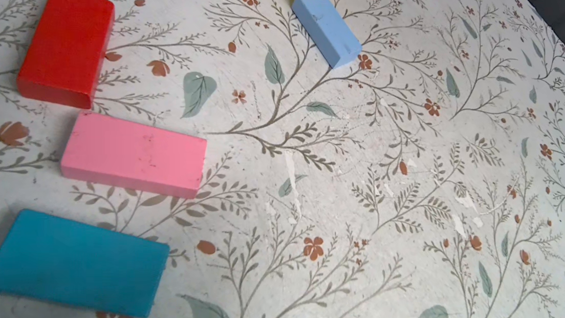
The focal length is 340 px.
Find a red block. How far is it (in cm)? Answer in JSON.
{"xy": [64, 59], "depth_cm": 17.0}
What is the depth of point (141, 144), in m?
0.17
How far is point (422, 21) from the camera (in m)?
0.38
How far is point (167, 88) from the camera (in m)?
0.21
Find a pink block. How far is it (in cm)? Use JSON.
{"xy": [118, 153], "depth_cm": 16.5}
